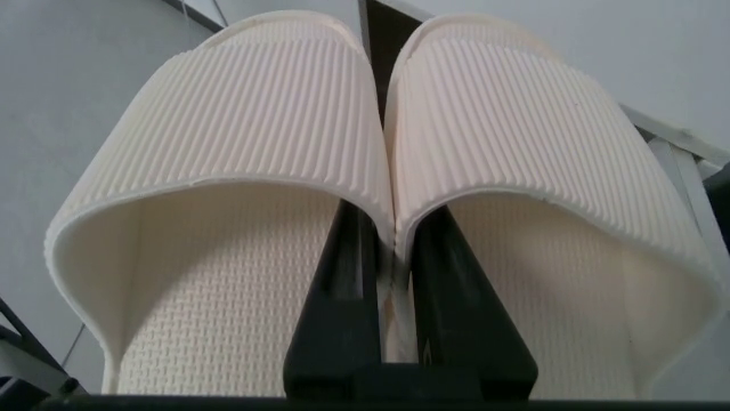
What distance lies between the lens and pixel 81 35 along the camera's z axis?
5.009 ft

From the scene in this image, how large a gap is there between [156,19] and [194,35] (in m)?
0.206

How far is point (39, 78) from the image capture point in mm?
1460

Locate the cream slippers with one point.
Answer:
[228, 137]

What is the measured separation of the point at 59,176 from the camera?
1.328 m

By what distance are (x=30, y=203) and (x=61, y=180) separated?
0.392 feet

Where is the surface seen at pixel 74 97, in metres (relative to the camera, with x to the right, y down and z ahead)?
(-1.113, -0.408, 1.433)

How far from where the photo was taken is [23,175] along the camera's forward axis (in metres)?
1.322

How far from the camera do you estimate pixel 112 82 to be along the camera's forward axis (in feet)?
4.774

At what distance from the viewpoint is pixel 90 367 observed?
3.582 ft

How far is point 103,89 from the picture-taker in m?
1.444

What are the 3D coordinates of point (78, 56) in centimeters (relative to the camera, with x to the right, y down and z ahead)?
(-114.9, -59.3, 149.6)

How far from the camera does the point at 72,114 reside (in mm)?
1408
